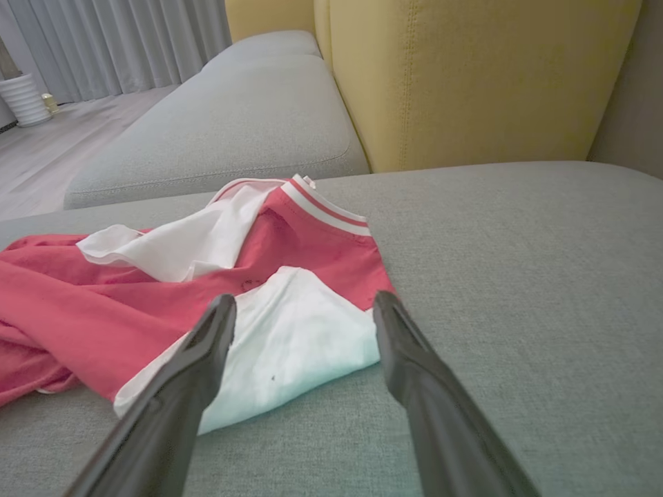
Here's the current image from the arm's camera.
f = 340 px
distance camera the spot at pixel x=110, y=116
(Unit: inches) -> 102.5 inches
What's the depth of the yellow backrest @ x=464, y=75 in this frame (inches)? -> 18.0 inches
Camera distance of the spot at pixel x=540, y=86 (inches)? -> 18.5 inches
Taking depth into account, what's the distance between the yellow backrest @ x=464, y=75 and the spot at pixel x=76, y=335 (inches)? -> 19.6 inches
Taking 200 inches as the threshold, is the spot at pixel x=90, y=64 beyond it from the camera? (yes/no) -> no
Does the spot at pixel x=539, y=451 sit beyond the 12 inches mark from the camera? (yes/no) -> no
Looking at this photo, what's the depth of the spot at pixel x=516, y=184 (inches)? -> 14.3 inches
